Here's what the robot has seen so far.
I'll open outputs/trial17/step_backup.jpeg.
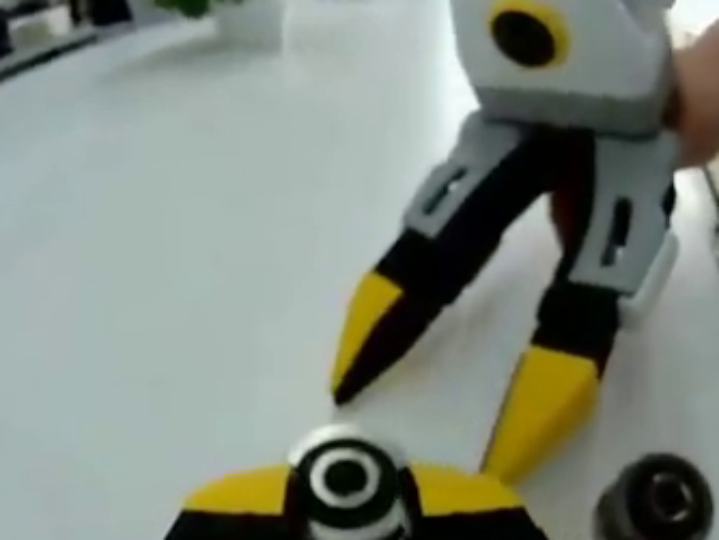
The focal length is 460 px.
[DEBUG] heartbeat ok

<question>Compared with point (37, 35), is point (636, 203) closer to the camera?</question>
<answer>Yes.</answer>
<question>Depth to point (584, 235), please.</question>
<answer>I'd say 13.1 cm.</answer>
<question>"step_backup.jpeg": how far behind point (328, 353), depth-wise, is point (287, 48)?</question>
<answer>Roughly 49.7 cm.</answer>
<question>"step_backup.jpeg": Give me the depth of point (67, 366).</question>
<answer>I'd estimate 17.2 cm.</answer>
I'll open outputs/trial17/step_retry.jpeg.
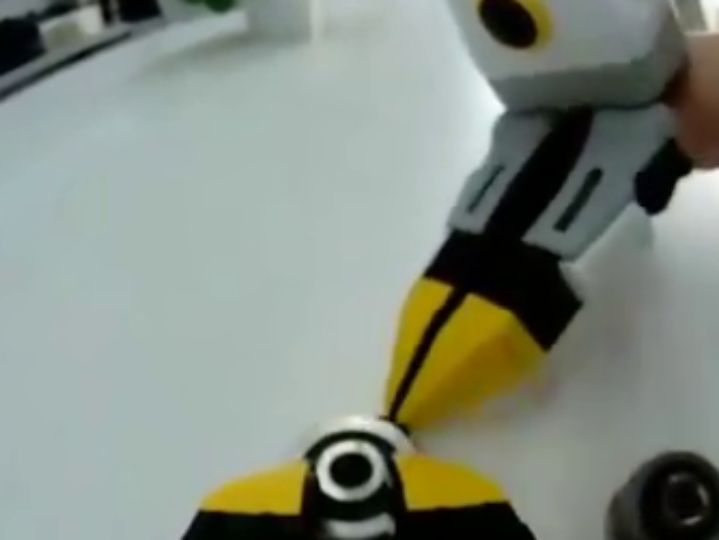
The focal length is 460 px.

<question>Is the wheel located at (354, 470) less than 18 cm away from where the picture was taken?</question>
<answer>Yes.</answer>
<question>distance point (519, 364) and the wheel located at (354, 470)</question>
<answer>About 6.1 cm.</answer>
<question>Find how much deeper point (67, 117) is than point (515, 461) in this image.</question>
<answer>By about 36.4 cm.</answer>
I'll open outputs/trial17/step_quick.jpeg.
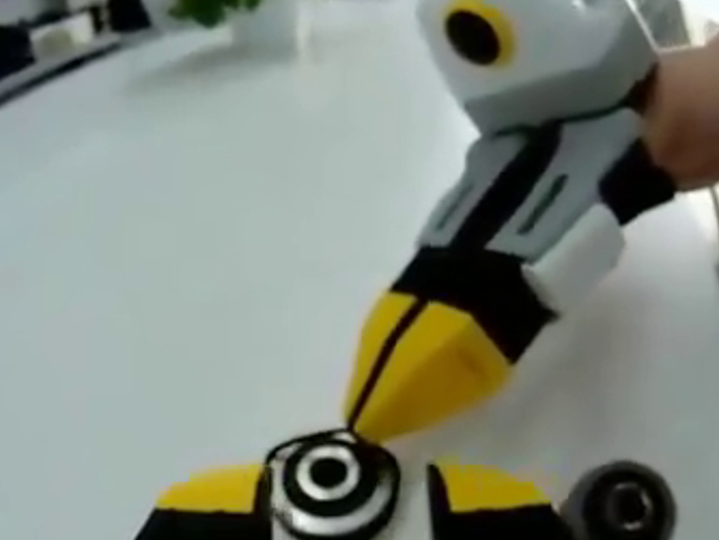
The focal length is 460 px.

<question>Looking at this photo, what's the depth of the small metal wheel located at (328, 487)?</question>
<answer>13.1 cm or so.</answer>
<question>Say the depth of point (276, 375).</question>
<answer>That's 19.4 cm.</answer>
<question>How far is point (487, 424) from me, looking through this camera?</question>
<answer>About 16.9 cm.</answer>
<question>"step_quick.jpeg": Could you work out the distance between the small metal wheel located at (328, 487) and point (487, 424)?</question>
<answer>My estimate is 7.1 cm.</answer>
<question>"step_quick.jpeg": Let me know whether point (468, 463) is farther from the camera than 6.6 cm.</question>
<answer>Yes.</answer>
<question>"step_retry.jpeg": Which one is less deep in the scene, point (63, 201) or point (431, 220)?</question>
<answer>Point (431, 220) is closest.</answer>
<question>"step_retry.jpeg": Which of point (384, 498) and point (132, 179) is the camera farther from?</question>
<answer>Farther: point (132, 179)</answer>
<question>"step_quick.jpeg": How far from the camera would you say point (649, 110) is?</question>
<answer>13.9 cm from the camera.</answer>
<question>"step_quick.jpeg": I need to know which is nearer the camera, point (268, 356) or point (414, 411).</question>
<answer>Point (414, 411) is closer to the camera.</answer>
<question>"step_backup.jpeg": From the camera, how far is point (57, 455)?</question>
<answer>I'd estimate 13.7 cm.</answer>
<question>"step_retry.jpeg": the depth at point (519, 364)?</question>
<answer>Its depth is about 13.9 cm.</answer>
